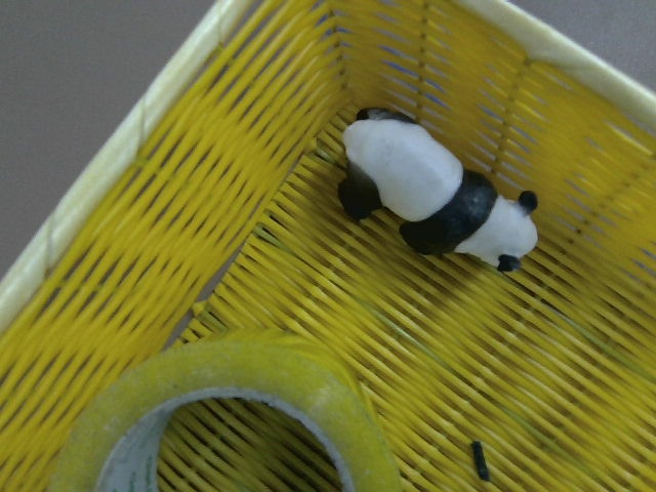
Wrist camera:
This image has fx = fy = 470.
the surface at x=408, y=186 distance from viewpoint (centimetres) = 16.4
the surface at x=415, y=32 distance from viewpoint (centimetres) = 16.6
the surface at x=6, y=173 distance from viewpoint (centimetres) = 21.5
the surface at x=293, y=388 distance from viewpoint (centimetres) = 15.0
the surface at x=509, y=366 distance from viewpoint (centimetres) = 19.7
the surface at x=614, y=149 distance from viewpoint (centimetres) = 15.5
